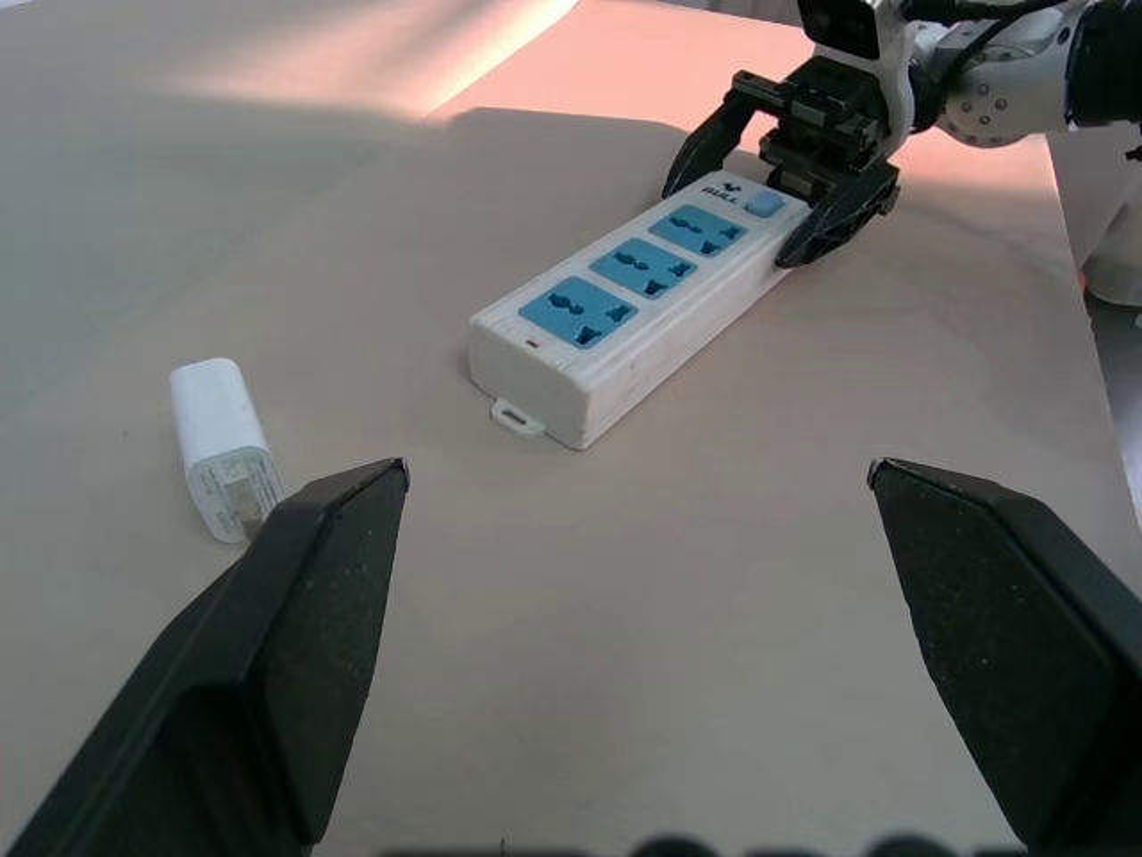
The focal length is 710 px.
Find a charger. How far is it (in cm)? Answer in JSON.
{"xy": [223, 450], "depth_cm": 20.9}
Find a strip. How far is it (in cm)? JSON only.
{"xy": [632, 297], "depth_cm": 27.3}
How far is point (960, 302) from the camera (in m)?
0.339
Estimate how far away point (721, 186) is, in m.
0.345
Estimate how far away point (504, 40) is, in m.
0.561
